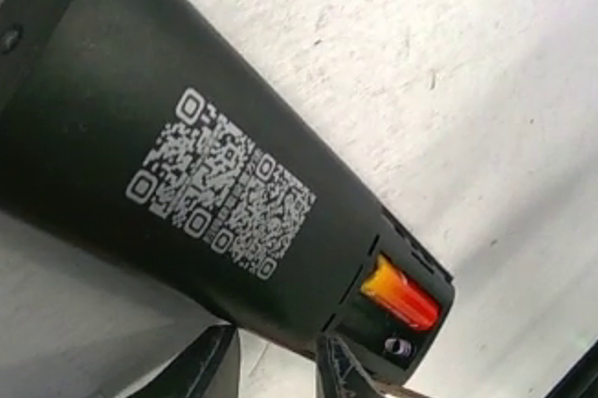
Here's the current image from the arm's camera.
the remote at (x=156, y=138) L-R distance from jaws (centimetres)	left 1.5
